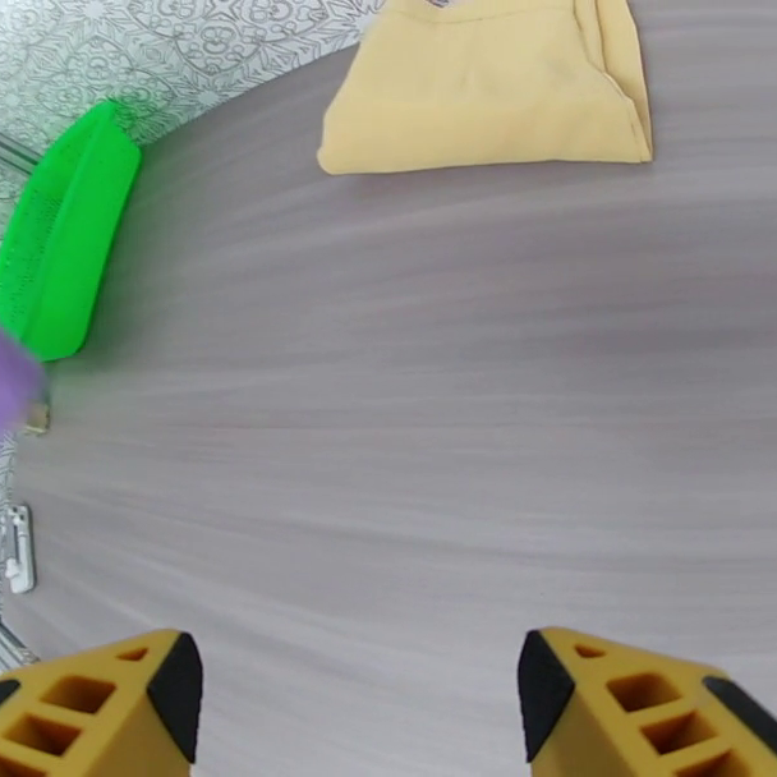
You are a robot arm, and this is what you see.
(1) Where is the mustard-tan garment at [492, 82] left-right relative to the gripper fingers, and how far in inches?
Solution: right by 3.1
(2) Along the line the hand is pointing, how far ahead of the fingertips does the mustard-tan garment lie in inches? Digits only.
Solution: 12.0
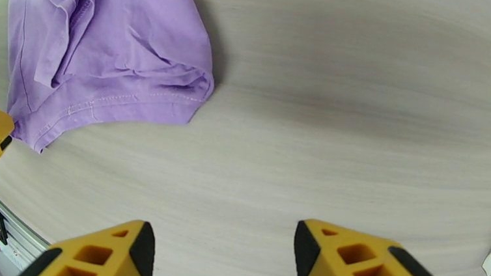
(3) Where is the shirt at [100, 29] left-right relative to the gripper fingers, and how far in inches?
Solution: left by 4.4
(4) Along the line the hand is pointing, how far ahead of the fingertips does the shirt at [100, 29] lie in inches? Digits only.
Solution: 6.1
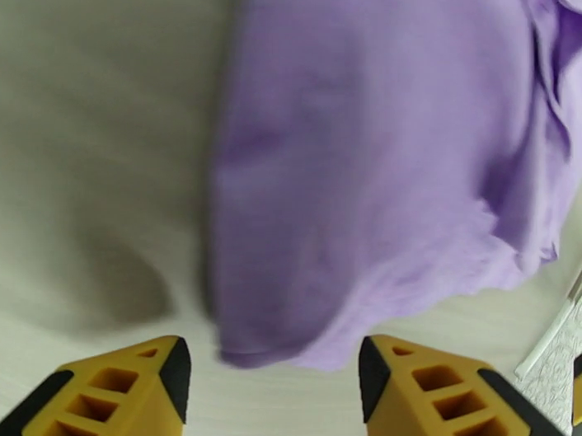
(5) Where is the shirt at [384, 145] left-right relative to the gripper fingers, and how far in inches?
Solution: right by 1.4
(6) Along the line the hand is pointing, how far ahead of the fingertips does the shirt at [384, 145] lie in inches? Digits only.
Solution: 1.6
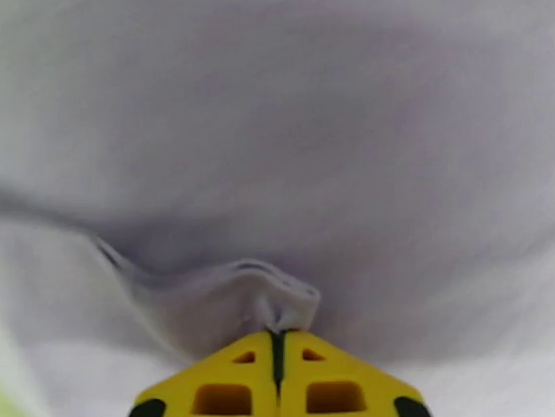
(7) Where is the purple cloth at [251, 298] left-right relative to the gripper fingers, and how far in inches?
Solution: left by 0.2
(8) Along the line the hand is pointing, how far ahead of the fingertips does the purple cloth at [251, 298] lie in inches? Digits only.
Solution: 0.3
